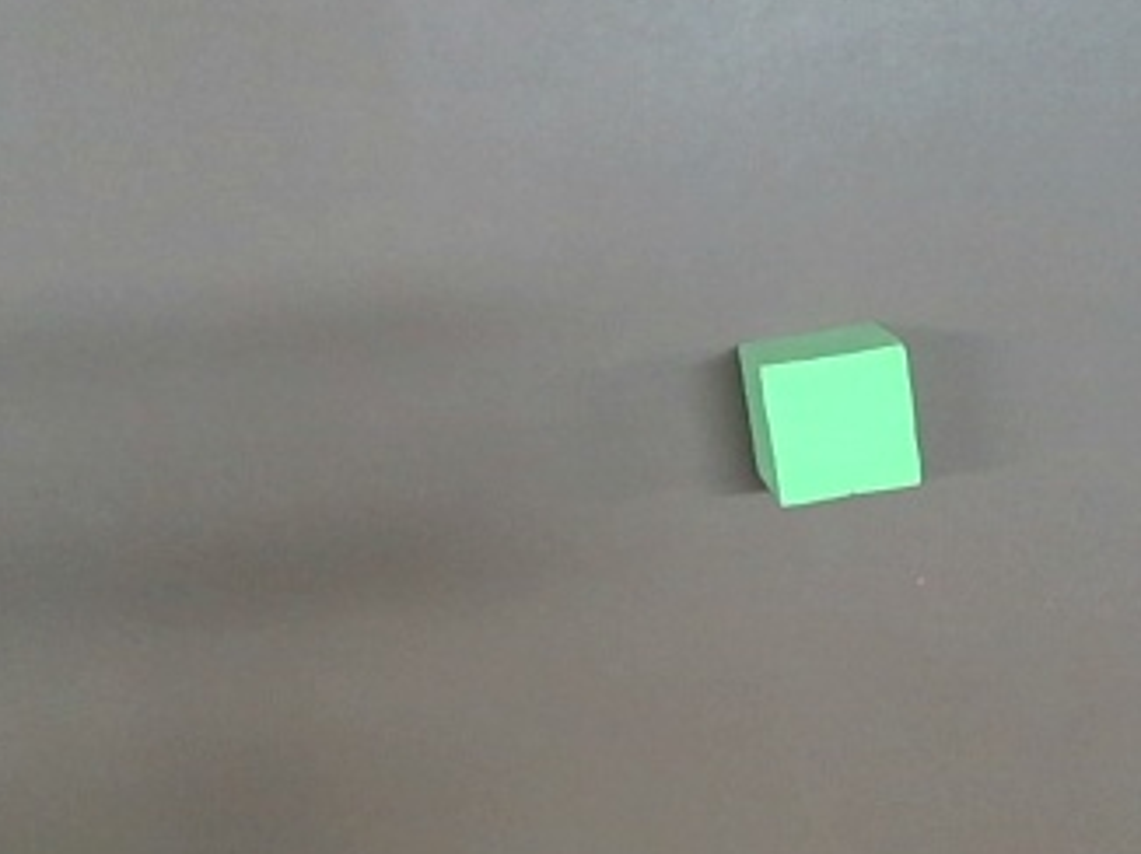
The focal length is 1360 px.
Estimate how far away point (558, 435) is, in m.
0.606
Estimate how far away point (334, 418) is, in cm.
60.4
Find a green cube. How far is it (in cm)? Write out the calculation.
Position in the image: (831, 390)
Opposite edges: (819, 334), (846, 496)
Apparent span = sqrt((846 - 819)^2 + (496 - 334)^2) = 164 px
True span: about 6.8 cm
Depth = focal length * true span / apparent span = 1360 * 6.8 / 164 = 56.4 cm
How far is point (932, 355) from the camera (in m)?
0.598
